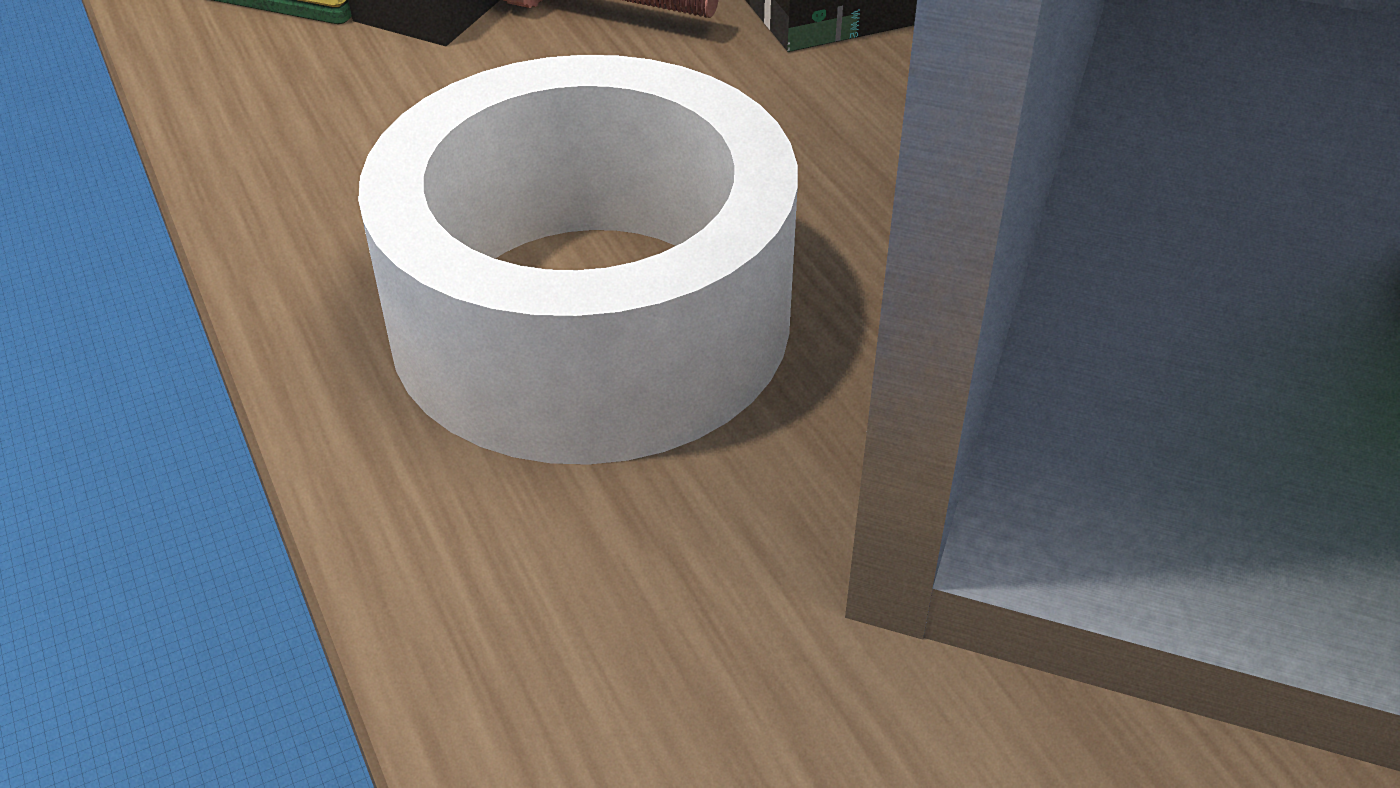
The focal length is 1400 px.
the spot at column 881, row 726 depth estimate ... 286 millimeters
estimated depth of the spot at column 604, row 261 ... 393 millimeters
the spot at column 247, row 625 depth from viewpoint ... 1055 millimeters
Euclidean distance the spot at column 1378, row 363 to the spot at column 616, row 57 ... 209 millimeters
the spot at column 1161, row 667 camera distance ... 282 millimeters
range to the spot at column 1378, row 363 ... 337 millimeters
